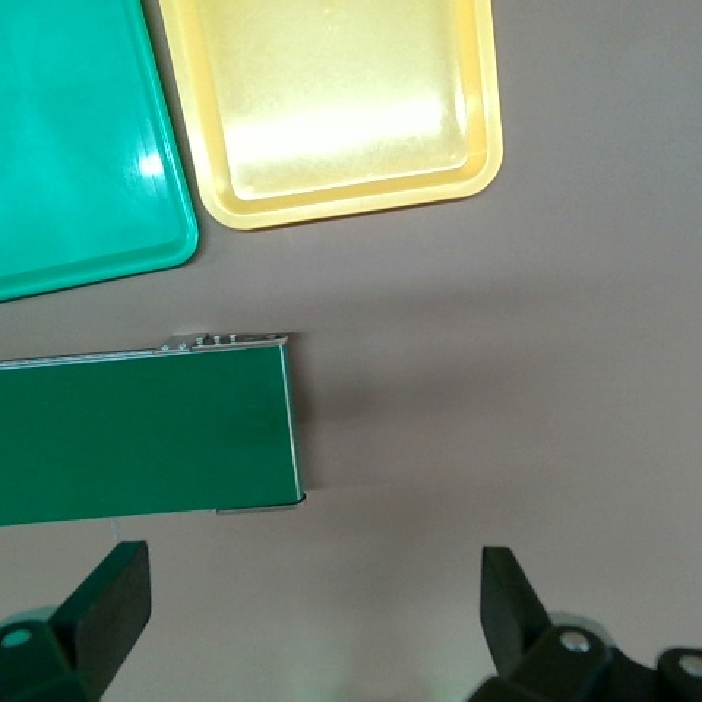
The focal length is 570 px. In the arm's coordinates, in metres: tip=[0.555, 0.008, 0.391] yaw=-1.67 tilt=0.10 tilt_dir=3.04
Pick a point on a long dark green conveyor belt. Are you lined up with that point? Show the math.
Long dark green conveyor belt: pixel (92, 438)
Where the gripper would land: (343, 326)
Gap right in the image ~ -0.223 m
Gap up in the image ~ -0.085 m
Image right, in the arm's axes = (cos(yaw), sin(yaw)) = (cos(-1.67), sin(-1.67)) = (-0.099, -0.995)
Image up, in the arm's axes = (-sin(yaw), cos(yaw)) = (0.995, -0.099)
Move = gap right * image right + gap up * image up = -0.223 * (-0.099, -0.995) + (-0.085) * (0.995, -0.099) = (-0.062, 0.230) m
Target = tip + move = (0.555, 0.008) + (-0.062, 0.230) = (0.493, 0.238) m
Distance to move = sqrt((-0.062)**2 + 0.230**2) = 0.238 m
Lined up (within 0.02 m)? 0.238 >= 0.02, so no
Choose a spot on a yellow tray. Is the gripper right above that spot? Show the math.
Yellow tray: pixel (340, 104)
Where the gripper would land: (343, 326)
Gap right in the image ~ 0.000 m
Gap up in the image ~ 0.201 m
Image right, in the arm's axes = (cos(yaw), sin(yaw)) = (cos(-1.67), sin(-1.67)) = (-0.099, -0.995)
Image up, in the arm's axes = (-sin(yaw), cos(yaw)) = (0.995, -0.099)
Move = gap right * image right + gap up * image up = 0.000 * (-0.099, -0.995) + 0.201 * (0.995, -0.099) = (0.200, -0.020) m
Target = tip + move = (0.555, 0.008) + (0.200, -0.020) = (0.755, -0.012) m
Distance to move = sqrt(0.200**2 + (-0.020)**2) = 0.201 m
Lined up (within 0.02 m)? 0.201 >= 0.02, so no
